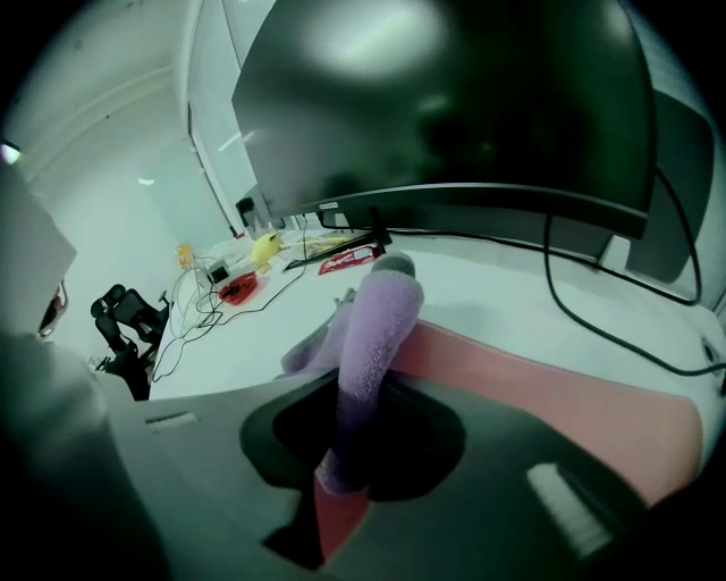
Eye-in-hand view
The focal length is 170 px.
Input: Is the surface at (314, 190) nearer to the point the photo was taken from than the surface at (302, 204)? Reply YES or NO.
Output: YES.
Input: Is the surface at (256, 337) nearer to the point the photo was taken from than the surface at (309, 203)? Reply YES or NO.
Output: YES.
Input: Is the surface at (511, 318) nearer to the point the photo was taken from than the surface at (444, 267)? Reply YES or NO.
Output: YES.
